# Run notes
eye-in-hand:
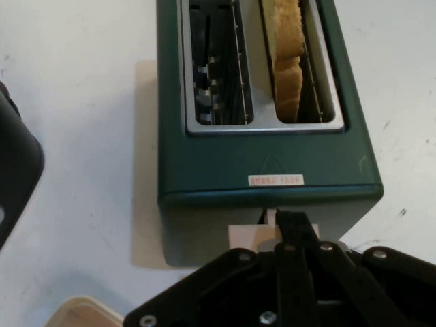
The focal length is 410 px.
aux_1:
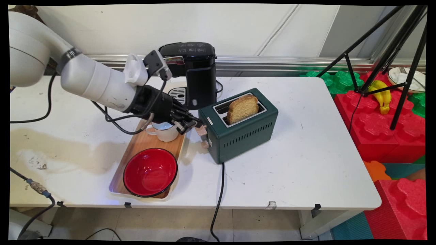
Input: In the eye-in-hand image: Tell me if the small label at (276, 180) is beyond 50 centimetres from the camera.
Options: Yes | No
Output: No
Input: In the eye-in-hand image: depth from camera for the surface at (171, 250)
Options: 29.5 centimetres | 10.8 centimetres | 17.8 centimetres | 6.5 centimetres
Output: 29.5 centimetres
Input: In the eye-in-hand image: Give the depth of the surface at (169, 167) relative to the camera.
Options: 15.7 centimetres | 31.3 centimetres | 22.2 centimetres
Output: 22.2 centimetres
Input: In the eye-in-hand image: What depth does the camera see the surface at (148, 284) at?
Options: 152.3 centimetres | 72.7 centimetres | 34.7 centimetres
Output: 34.7 centimetres
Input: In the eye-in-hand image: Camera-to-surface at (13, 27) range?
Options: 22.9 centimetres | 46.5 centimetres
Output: 46.5 centimetres
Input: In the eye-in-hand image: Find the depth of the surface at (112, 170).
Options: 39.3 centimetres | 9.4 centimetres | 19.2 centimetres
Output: 39.3 centimetres
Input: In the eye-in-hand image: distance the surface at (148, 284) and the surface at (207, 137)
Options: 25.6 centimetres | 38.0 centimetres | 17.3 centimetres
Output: 17.3 centimetres
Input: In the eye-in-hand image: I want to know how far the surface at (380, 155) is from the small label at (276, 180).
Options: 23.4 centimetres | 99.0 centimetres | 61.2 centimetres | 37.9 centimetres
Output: 23.4 centimetres
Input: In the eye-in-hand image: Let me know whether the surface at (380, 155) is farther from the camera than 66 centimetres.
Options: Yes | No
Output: No
